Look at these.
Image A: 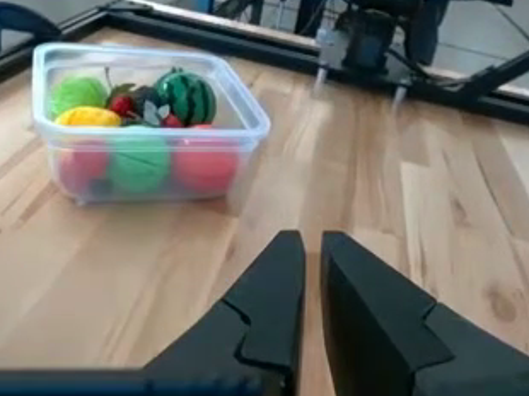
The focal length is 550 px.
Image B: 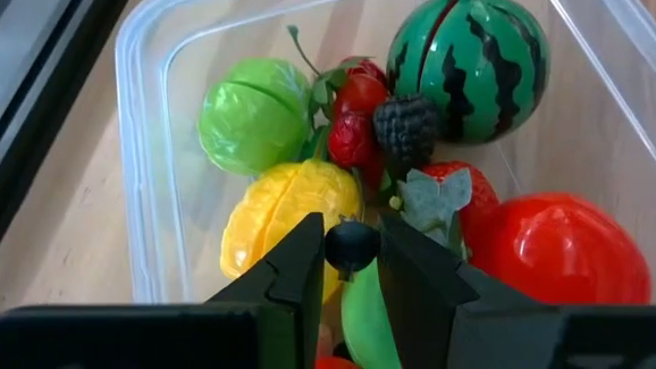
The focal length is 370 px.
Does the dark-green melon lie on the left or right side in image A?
Left.
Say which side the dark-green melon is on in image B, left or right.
Right.
